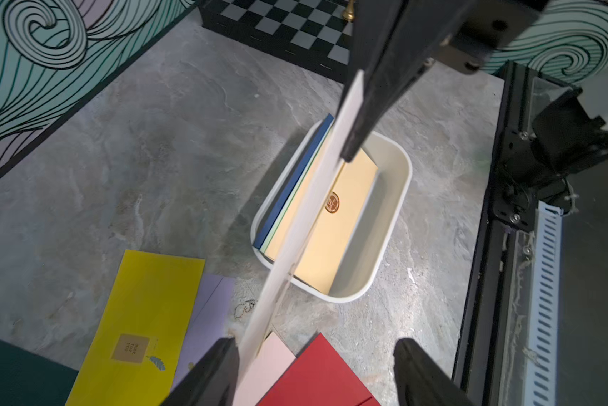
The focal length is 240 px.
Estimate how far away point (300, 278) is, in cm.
31.4
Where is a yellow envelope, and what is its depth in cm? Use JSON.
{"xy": [124, 379], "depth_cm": 28.2}
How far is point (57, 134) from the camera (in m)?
0.40
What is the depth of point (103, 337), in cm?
29.7
